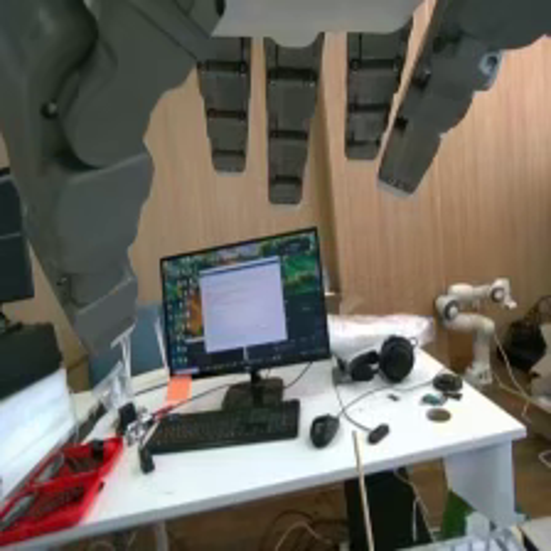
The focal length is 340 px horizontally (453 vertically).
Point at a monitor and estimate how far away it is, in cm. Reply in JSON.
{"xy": [249, 306], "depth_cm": 111.0}
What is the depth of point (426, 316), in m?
2.693
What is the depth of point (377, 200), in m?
2.628
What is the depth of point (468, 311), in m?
2.714
